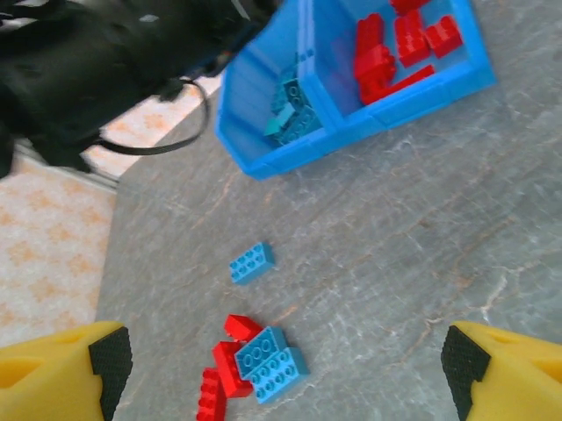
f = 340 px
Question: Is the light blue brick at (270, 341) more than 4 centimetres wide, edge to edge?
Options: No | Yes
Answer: No

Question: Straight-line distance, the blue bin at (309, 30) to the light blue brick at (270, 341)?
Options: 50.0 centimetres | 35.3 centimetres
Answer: 35.3 centimetres

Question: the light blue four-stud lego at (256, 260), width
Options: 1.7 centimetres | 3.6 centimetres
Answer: 3.6 centimetres

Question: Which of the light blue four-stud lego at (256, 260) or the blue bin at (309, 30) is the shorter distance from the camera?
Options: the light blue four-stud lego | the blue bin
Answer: the blue bin

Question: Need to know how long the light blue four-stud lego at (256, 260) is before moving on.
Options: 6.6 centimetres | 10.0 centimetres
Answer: 6.6 centimetres

